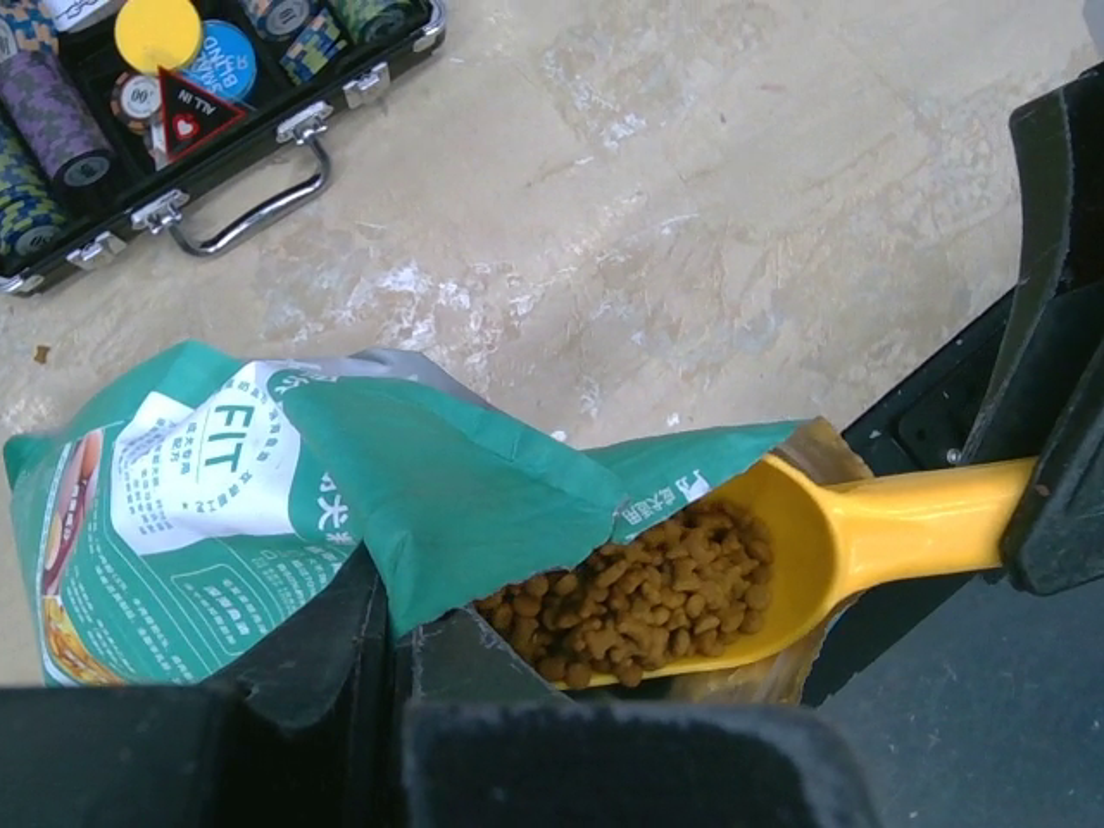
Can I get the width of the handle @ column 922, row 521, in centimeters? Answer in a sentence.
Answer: A grasp on the handle @ column 922, row 521 requires a jaw opening of about 2.3 centimeters.
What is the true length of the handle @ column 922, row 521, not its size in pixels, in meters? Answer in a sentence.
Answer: The span of the handle @ column 922, row 521 along its longest direction is 0.039 meters.
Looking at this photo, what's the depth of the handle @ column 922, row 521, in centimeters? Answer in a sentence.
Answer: Looking through the camera, the handle @ column 922, row 521 is about 16.8 centimeters away.
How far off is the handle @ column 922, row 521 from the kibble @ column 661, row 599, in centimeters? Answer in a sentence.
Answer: The estimated distance from the handle @ column 922, row 521 to the kibble @ column 661, row 599 is 6.1 centimeters.
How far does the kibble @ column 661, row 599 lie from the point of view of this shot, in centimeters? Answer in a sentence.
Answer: In camera coordinates, the kibble @ column 661, row 599 has a depth of 18.4 centimeters.
